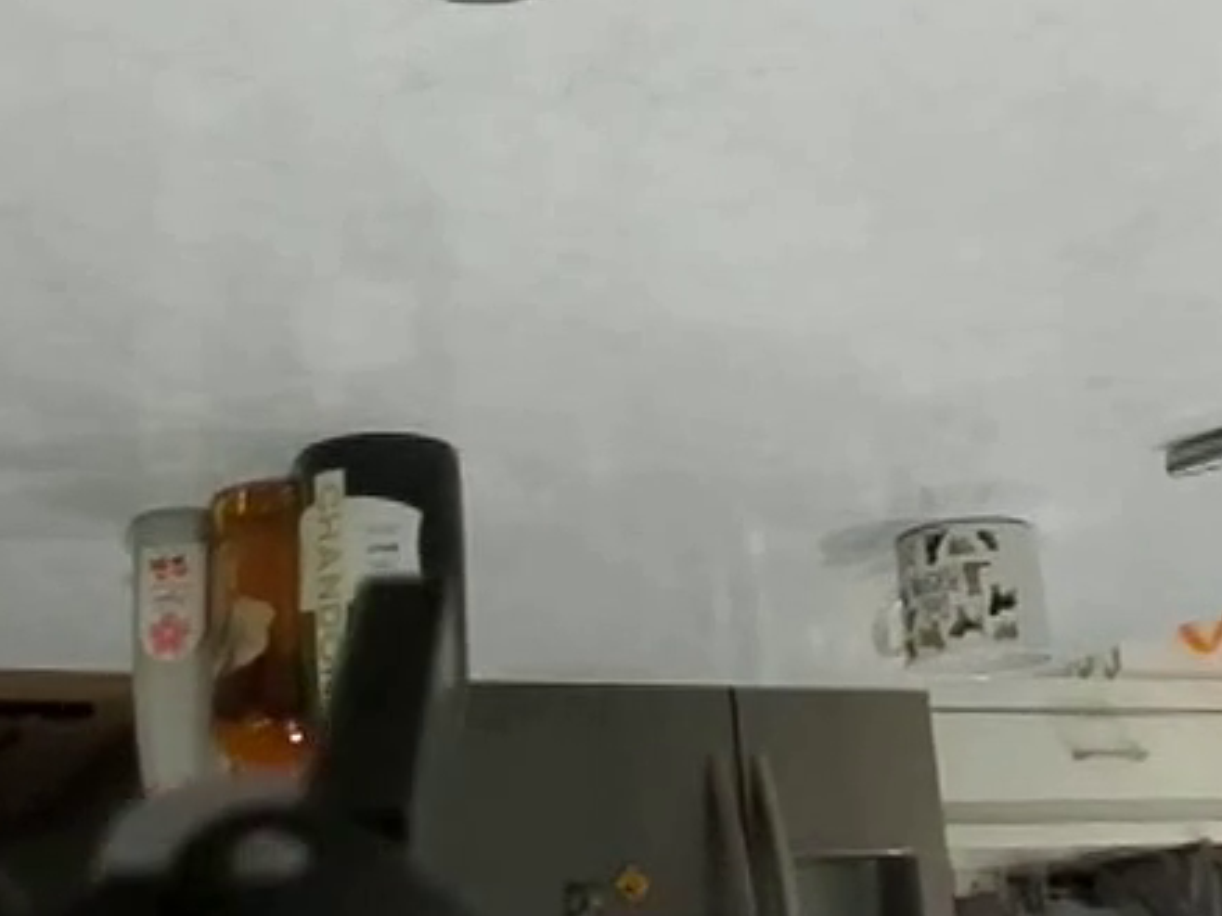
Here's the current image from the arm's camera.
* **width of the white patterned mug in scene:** 9.5 centimeters.
